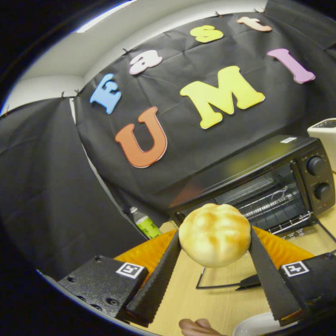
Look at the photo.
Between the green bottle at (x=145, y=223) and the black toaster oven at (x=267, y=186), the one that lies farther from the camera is the green bottle.
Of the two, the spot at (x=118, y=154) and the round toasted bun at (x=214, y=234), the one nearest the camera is the round toasted bun at (x=214, y=234).
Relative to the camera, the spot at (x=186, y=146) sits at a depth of 0.706 metres.
